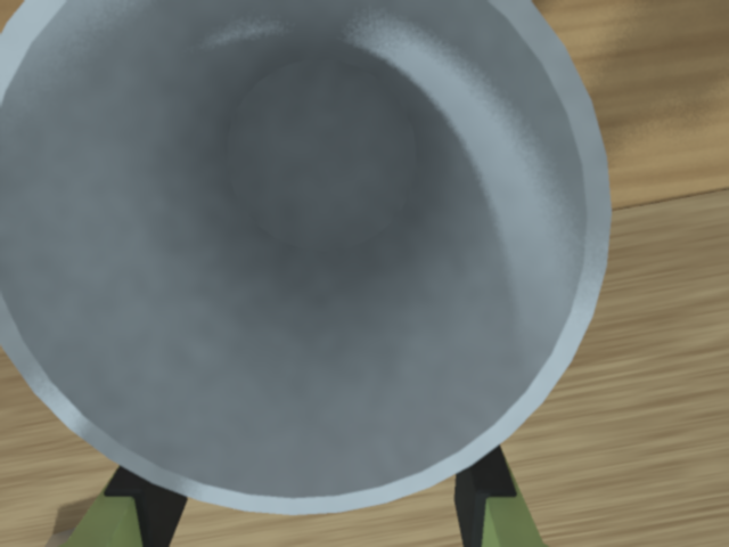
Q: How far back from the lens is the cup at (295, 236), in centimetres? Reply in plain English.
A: I'd estimate 15.7 centimetres.
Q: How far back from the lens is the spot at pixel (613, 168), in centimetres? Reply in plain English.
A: I'd estimate 15.8 centimetres.
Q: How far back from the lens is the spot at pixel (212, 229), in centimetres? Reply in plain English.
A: I'd estimate 13.4 centimetres.
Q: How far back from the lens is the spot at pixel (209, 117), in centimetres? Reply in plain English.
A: I'd estimate 13.0 centimetres.
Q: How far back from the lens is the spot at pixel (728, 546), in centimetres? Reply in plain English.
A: I'd estimate 20.2 centimetres.
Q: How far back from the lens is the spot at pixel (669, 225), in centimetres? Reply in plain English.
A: I'd estimate 16.3 centimetres.
